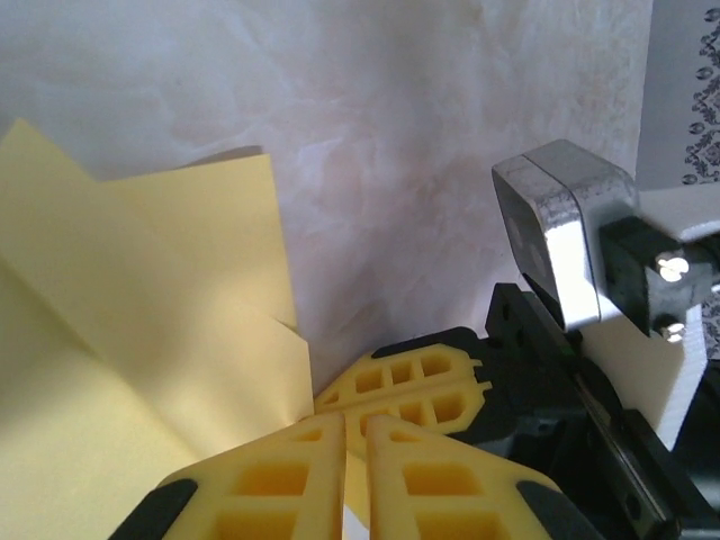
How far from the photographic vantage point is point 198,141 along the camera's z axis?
0.11 meters

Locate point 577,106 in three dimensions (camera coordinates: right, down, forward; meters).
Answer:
(0.167, -0.124, 0.326)

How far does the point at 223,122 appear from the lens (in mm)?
118

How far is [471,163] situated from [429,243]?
52 mm

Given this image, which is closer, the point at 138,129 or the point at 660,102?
the point at 138,129

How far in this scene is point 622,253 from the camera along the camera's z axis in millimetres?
96

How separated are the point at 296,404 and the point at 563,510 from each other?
0.350 ft

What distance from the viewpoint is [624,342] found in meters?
0.12

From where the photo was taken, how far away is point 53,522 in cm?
10.1

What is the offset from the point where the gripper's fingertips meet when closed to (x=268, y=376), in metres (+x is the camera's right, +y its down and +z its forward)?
(-0.028, -0.001, 0.049)

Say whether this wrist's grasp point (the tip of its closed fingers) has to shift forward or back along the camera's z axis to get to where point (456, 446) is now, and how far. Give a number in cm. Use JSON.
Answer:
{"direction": "back", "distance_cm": 1.8}

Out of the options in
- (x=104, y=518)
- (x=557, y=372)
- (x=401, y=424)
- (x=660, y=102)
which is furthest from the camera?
(x=660, y=102)

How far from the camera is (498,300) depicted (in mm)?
175

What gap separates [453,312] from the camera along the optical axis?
228 millimetres

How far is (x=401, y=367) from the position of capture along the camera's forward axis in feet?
0.52

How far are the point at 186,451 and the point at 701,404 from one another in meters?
0.16

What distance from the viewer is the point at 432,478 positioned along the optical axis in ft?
0.24

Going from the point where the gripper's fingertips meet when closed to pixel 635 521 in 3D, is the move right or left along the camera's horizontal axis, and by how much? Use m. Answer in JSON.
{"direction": "right", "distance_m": 0.071}

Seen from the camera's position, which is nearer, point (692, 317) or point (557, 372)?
point (692, 317)

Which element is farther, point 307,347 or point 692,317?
point 307,347

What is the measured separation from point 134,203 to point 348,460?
0.302 ft

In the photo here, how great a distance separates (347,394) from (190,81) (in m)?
0.11

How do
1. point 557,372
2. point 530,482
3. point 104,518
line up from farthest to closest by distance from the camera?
1. point 557,372
2. point 104,518
3. point 530,482

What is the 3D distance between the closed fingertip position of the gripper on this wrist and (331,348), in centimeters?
7.0

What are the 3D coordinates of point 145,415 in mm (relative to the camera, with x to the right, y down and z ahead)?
(-54, 37, 114)

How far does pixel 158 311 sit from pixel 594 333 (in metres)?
0.13

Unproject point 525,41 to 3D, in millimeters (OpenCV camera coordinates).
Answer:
(98, -131, 247)
